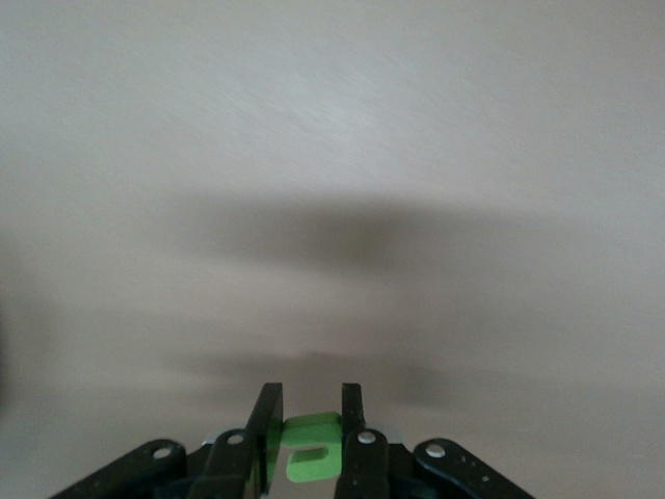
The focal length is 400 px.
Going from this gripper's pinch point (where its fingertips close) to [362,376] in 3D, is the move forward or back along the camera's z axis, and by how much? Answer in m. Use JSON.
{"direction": "forward", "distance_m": 0.043}

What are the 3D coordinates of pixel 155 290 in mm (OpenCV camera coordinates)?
(-90, 18, 201)

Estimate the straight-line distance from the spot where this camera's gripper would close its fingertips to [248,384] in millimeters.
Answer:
57

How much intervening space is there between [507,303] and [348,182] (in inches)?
3.85

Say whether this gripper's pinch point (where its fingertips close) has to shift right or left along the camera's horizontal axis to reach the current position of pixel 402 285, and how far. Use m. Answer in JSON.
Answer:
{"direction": "right", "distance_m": 0.043}

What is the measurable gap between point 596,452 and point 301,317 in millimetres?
173

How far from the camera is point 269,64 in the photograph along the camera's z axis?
17.9 centimetres

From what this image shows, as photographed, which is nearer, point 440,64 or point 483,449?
point 440,64

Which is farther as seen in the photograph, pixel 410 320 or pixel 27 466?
pixel 27 466

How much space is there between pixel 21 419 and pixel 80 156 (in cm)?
14.7

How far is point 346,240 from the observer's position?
193mm

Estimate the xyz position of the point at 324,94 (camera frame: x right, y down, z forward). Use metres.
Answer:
(-0.005, -0.072, 0.181)

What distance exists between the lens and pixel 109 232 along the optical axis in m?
0.195

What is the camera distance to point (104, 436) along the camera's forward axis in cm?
21.7

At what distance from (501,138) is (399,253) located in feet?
0.228

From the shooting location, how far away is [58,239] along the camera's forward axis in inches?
7.75

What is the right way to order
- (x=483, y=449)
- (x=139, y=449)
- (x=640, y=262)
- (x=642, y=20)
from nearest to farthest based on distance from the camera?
(x=139, y=449) → (x=642, y=20) → (x=640, y=262) → (x=483, y=449)

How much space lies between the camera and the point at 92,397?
0.213m

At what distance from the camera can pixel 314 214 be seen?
0.628 ft

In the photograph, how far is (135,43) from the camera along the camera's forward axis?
0.179 meters

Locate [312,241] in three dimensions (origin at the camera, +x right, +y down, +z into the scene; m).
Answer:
(-0.011, -0.006, 0.194)

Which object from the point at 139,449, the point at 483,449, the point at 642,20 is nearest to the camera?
the point at 139,449

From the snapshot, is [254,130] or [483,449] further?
[483,449]

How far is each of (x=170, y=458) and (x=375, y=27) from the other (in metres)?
0.179

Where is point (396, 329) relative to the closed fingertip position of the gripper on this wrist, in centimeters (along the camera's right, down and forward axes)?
(4.1, -2.5, 3.7)

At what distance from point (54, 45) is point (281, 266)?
142mm

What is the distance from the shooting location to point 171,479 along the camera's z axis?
0.106 metres
